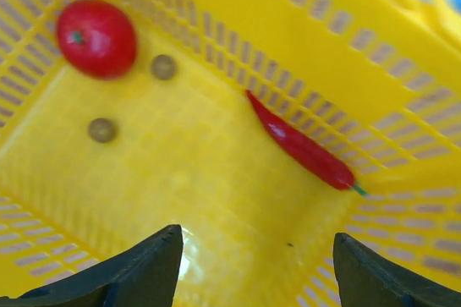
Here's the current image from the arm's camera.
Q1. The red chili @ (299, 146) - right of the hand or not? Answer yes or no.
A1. yes

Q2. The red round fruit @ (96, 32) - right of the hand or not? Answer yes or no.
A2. no

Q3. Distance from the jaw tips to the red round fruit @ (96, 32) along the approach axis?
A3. around 24.0 centimeters

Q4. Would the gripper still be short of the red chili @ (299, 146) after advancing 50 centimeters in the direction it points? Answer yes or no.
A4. no

